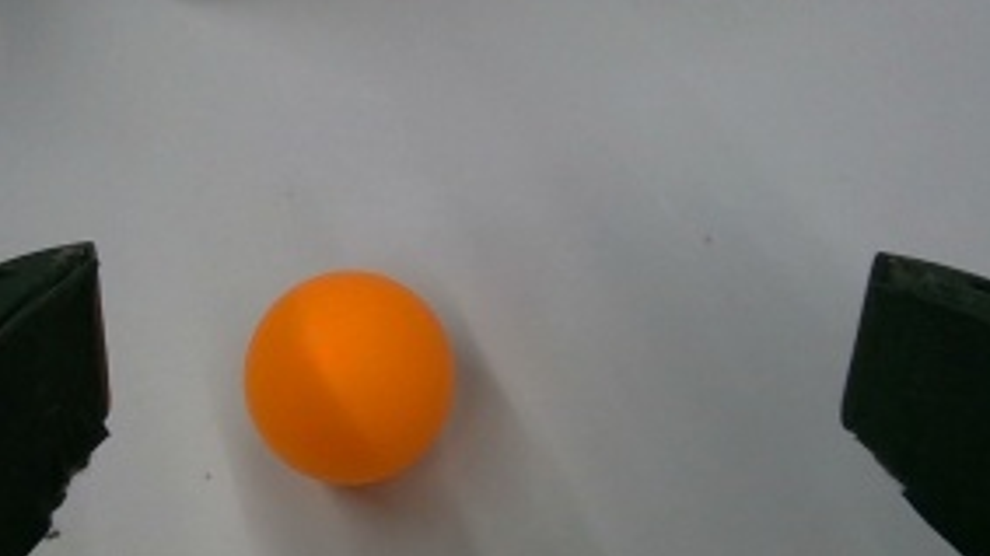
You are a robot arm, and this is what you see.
So how far away from us is the ball at pixel x=351, y=375 in this picture (cm)? A rough figure will do. Write numbers in words.
Thirteen centimetres.
Confirm or deny: the ball at pixel x=351, y=375 is wider than 7 centimetres. (Y/N)
N.
